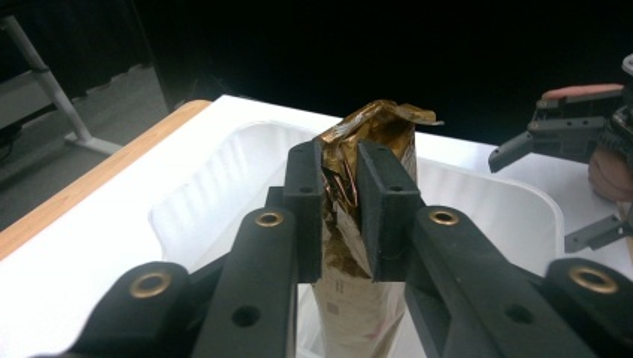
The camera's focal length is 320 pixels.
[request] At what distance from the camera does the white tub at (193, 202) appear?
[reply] Approx. 24 cm
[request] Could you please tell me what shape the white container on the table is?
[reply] It is roughly rectangular with rounded corners.
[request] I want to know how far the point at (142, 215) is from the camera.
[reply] Approx. 33 cm
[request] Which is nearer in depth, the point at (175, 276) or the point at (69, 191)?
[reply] The point at (175, 276)
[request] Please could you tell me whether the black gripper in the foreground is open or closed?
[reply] The gripper is closed around a gold-topped packet.
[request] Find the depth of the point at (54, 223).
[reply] Approx. 33 cm
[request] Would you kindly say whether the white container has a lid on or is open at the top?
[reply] Open at the top
